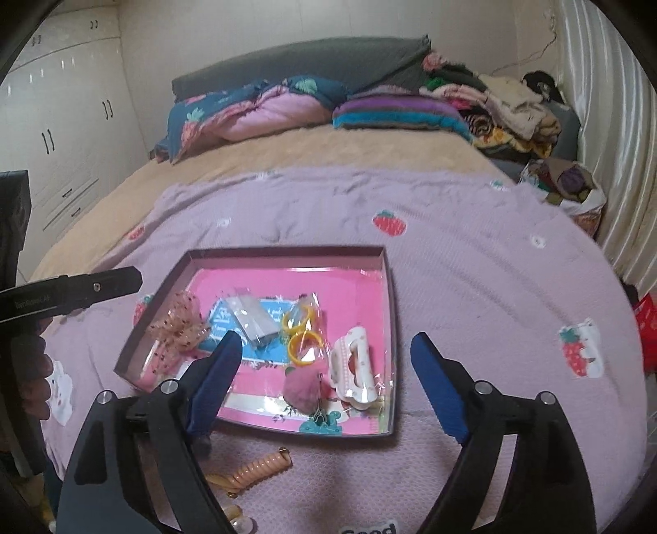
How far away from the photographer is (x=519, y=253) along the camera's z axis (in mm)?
312

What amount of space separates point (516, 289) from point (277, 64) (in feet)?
6.80

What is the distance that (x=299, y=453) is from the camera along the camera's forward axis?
0.18 m

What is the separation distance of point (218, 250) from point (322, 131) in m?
0.89

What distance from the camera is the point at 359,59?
135.6 cm

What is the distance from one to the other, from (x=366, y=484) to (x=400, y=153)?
2.609 feet

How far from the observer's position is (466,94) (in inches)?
40.96

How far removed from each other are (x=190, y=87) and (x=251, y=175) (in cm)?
186.7

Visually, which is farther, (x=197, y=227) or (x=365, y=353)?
(x=197, y=227)

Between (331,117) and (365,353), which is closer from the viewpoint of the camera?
(365,353)

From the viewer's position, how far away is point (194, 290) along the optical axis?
1.123 ft

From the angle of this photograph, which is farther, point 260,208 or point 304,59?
point 304,59

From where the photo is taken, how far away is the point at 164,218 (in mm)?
514

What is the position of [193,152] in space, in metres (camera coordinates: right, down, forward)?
(-0.717, -0.635, 1.119)

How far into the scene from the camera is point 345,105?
97.3 centimetres

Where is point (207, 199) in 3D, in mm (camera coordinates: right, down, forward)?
(-294, -176, 559)

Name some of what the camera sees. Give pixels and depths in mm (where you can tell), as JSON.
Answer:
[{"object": "box", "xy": [288, 251], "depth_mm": 340}, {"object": "pink pom-pom clip", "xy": [302, 388], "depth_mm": 193}, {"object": "peach coil hair tie", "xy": [255, 468]}]

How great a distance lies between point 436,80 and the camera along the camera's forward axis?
3.861 ft
